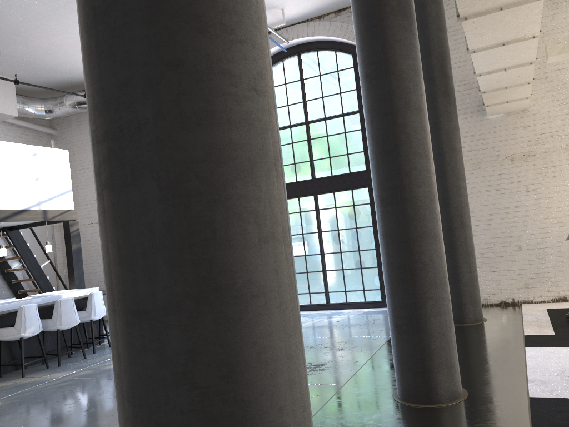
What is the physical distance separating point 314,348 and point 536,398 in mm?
2953

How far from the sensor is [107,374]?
6.18 meters

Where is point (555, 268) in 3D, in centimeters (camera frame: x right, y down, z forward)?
(413, 72, 749)

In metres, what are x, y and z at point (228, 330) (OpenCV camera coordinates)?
(-0.13, 0.26, 1.16)

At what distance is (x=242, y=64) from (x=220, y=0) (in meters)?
0.16

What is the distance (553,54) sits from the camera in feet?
17.8

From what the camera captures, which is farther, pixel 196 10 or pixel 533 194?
pixel 533 194

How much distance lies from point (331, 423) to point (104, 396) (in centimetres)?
270

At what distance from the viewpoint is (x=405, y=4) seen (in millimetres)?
4044

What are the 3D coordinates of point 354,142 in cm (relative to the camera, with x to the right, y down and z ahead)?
(130, -145, 912)

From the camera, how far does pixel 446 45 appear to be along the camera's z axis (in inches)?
271

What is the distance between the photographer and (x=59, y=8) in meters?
7.73

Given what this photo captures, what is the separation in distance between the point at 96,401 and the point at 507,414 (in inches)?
152

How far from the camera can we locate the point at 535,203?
24.9 feet

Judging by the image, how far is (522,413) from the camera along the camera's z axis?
3.55m

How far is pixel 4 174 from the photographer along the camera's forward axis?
785 cm

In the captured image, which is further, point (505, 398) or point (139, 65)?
point (505, 398)

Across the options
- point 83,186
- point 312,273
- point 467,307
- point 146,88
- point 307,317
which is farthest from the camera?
point 83,186

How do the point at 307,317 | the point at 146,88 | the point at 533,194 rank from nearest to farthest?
1. the point at 146,88
2. the point at 533,194
3. the point at 307,317

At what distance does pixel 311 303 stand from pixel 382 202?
573 centimetres

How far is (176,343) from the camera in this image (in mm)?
1147

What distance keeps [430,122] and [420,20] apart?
1433 mm

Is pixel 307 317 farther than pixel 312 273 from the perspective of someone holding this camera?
No
